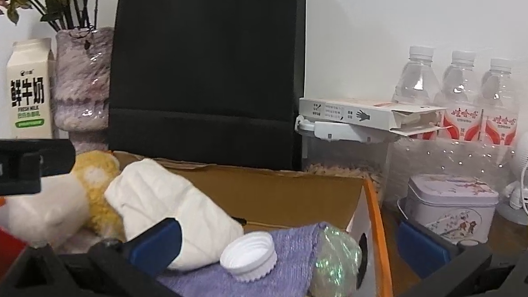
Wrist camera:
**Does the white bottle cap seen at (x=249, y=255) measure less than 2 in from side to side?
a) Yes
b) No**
a

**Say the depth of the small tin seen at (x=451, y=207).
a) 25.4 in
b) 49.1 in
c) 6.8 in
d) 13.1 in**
d

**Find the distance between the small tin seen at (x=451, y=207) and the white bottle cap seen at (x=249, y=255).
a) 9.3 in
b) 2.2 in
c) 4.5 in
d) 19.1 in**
a

